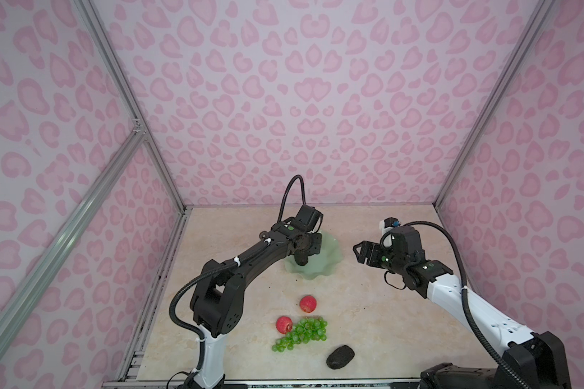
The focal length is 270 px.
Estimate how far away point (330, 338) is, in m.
0.864
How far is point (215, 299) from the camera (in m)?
0.537
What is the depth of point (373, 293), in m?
0.957
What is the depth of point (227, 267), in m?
0.537
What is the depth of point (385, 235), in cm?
73.0
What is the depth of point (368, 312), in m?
0.914
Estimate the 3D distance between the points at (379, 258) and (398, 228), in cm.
11.0
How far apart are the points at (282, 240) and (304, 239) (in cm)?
8.3
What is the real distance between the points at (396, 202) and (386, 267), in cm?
62.6
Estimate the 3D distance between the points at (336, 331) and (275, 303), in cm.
22.7
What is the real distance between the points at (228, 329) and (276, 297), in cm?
41.7
